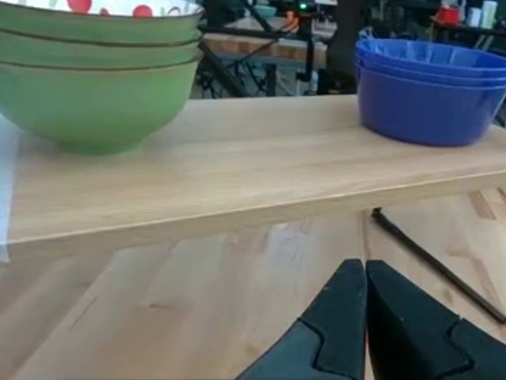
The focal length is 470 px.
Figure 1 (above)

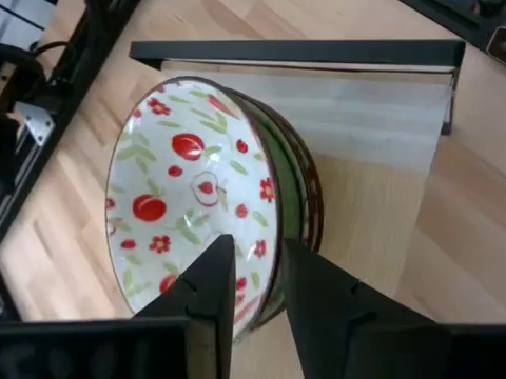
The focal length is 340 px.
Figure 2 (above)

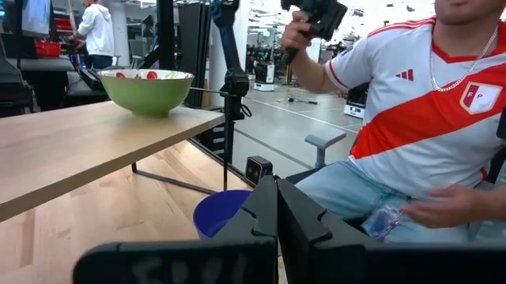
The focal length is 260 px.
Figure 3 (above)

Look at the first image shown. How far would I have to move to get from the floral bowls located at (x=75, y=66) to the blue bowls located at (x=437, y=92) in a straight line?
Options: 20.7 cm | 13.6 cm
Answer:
20.7 cm
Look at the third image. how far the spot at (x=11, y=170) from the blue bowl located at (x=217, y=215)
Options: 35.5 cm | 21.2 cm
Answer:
21.2 cm
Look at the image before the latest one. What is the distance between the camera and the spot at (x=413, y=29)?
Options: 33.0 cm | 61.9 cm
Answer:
33.0 cm
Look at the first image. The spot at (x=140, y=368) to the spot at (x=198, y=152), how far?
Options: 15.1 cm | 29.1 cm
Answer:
15.1 cm
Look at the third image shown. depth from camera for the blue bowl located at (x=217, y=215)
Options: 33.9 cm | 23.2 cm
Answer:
33.9 cm
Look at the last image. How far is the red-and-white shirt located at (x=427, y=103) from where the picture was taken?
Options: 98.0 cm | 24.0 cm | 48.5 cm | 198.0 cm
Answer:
48.5 cm
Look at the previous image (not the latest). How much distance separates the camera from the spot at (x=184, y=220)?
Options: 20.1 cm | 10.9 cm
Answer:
20.1 cm
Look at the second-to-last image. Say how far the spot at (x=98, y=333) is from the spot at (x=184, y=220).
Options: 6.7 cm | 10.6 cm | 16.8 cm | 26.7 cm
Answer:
16.8 cm
